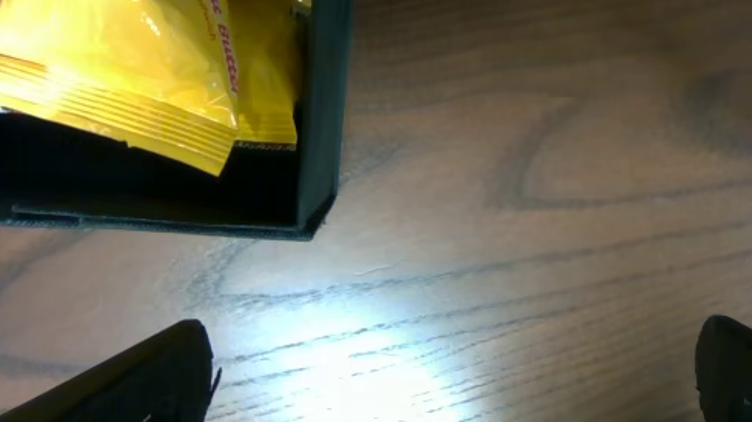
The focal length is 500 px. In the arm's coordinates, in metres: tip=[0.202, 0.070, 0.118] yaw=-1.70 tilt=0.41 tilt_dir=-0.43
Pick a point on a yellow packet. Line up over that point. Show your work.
Yellow packet: at (99, 48)
Going straight down, the gripper lands at: (409, 240)
Error right in the picture ~ -0.077 m
Error up in the picture ~ 0.064 m
Picture right, in the arm's axes = (cos(yaw), sin(yaw)) = (cos(-1.70), sin(-1.70)) = (-0.129, -0.992)
Picture up, in the arm's axes = (-sin(yaw), cos(yaw)) = (0.992, -0.129)
Move = error right * picture right + error up * picture up = -0.077 * (-0.129, -0.992) + 0.064 * (0.992, -0.129) = (0.073, 0.068) m
Goal = tip + move = (0.202, 0.070) + (0.073, 0.068) = (0.275, 0.138) m
Length of the move = sqrt(0.073**2 + 0.068**2) = 0.100 m
Lined up before the move (within 0.02 m)? 0.100 >= 0.02, so no
